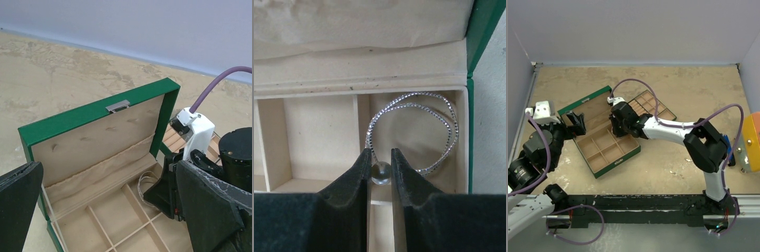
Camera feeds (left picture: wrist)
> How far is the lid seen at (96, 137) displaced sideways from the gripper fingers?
left 2.5 cm
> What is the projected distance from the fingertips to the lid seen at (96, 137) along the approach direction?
12.2 cm
